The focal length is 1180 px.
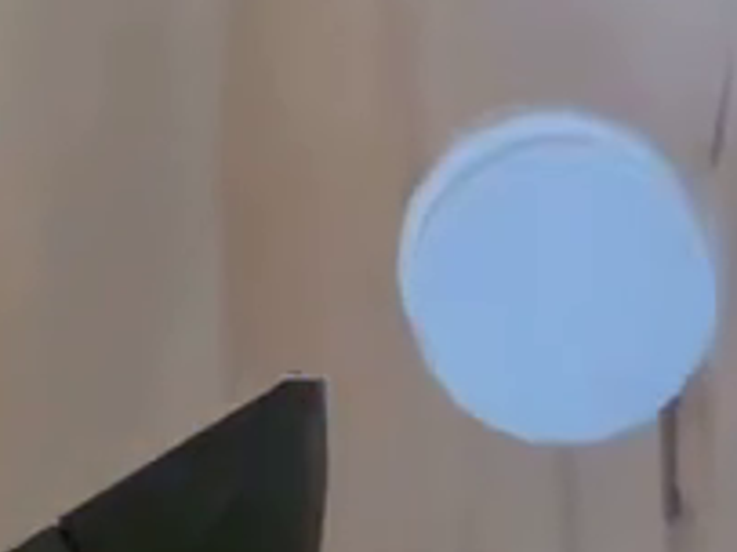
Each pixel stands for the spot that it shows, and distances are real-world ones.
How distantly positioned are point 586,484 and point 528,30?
81 mm

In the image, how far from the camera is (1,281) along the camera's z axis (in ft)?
0.702

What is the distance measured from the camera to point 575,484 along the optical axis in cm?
21.1

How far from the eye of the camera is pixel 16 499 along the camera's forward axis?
221mm

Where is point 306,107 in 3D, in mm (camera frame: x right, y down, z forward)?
(-10, -29, 203)

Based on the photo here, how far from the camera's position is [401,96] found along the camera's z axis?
20.1 cm

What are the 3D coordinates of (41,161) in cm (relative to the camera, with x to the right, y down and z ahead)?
(-5.6, -2.0, 20.9)

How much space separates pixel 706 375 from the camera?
0.205 metres

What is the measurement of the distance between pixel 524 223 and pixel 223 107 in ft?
0.280

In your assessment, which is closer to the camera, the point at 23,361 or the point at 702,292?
the point at 702,292

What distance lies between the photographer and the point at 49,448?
8.63 inches

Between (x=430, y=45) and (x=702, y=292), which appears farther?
(x=430, y=45)

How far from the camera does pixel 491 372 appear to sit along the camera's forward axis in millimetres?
137

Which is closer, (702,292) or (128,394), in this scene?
(702,292)

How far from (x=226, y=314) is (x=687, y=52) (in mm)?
92

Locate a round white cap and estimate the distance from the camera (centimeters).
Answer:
(557,277), 13.4 centimeters

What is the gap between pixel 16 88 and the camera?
0.680 feet
